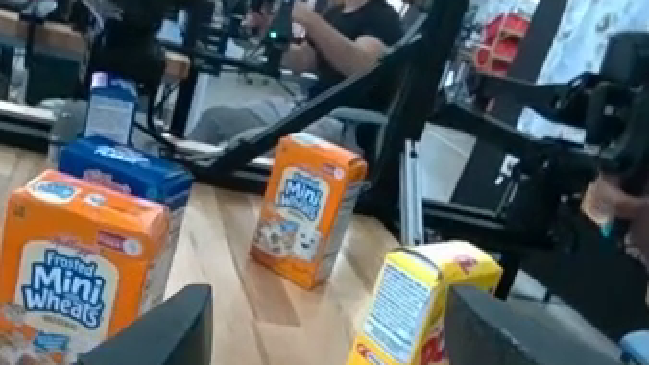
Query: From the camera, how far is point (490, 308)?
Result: 96 mm.
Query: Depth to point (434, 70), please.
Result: About 791 mm.
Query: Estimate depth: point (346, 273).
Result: Its depth is about 635 mm.
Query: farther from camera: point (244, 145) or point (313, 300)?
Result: My answer is point (244, 145).
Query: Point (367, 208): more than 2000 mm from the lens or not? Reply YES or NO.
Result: NO.
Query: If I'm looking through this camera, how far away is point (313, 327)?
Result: The camera is 508 mm from point (313, 327).
